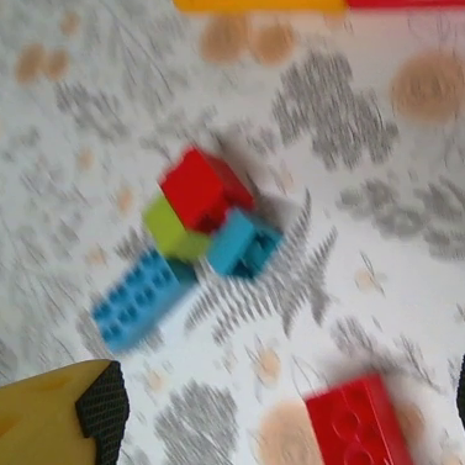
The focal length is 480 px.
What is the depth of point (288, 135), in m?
0.282
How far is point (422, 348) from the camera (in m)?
0.220
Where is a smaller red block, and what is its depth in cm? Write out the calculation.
Position in the image: (365, 455)
Edges: (324, 459), (400, 431)
Span in pixels = sqrt((400 - 324)**2 + (459 - 431)**2) = 81 px
Physical span ~ 3.5 cm
Distance from the camera = focal length * physical span / span in pixels = 480 * 3.5 / 81 = 20.7 cm
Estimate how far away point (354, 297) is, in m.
0.241
